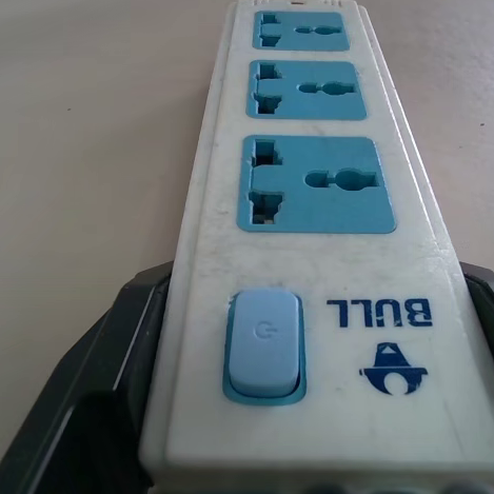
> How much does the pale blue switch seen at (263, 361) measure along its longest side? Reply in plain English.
Approximately 2 centimetres.
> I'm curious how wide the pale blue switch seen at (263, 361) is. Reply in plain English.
Around 1 centimetre, I'd say.
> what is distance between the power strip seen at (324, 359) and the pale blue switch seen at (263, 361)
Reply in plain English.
It comes to 1 centimetre.
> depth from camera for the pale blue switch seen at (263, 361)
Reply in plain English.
Roughly 7 centimetres from the viewpoint.
